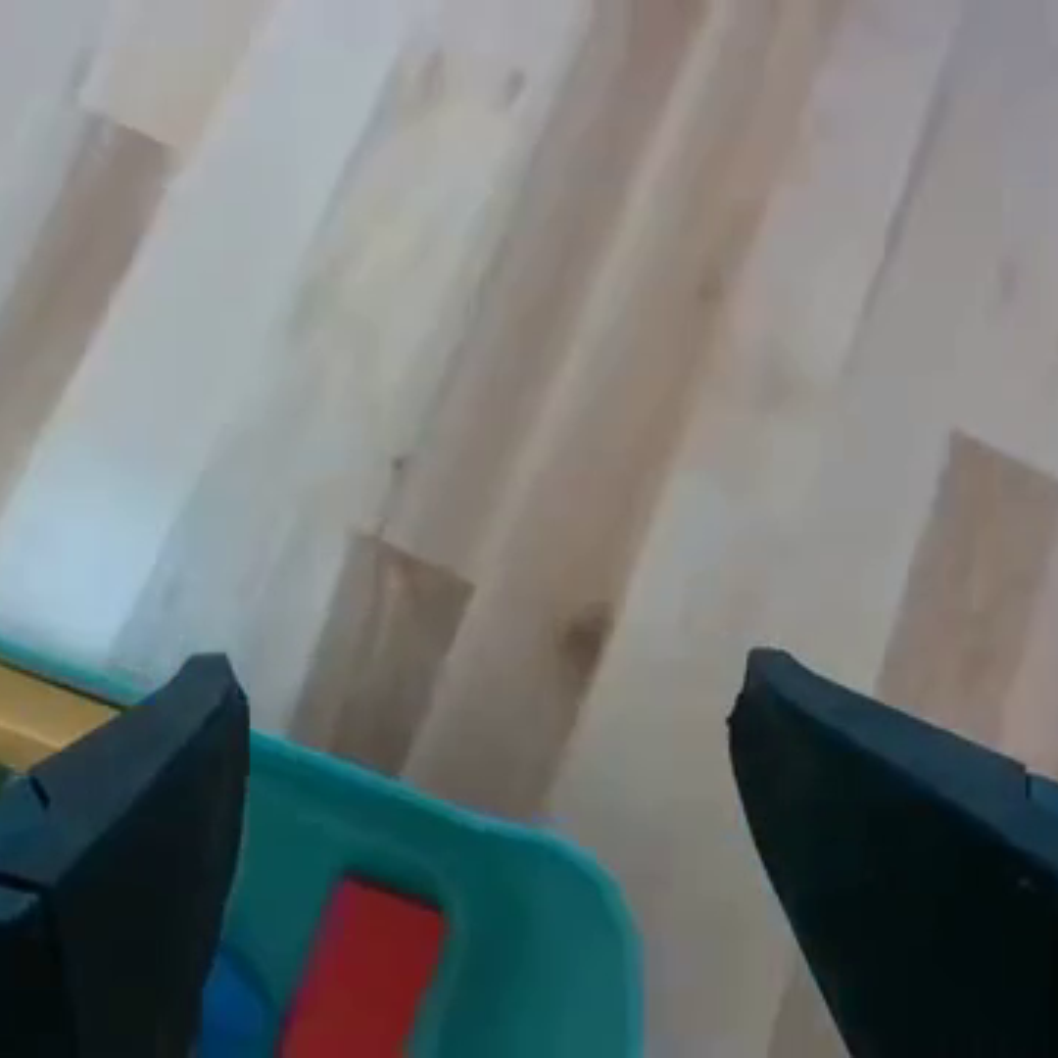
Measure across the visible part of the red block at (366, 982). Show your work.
Real size ≈ 3.0 cm
Opposite edges: (310, 963), (418, 1001)
Size in pixels = √((418 − 310)² + (1001 − 963)²) = 114 px
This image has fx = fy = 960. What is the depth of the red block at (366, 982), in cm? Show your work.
Depth = focal length × real size ÷ size in pixels = 960 × 3.0 ÷ 114 = 25.3 cm
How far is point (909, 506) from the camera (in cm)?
31.2
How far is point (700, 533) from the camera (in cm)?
29.8
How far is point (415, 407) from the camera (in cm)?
28.9
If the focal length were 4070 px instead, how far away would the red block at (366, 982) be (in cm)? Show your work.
Depth = focal length × real size ÷ size in pixels = 4070 × 3.0 ÷ 114 = 107.1 cm
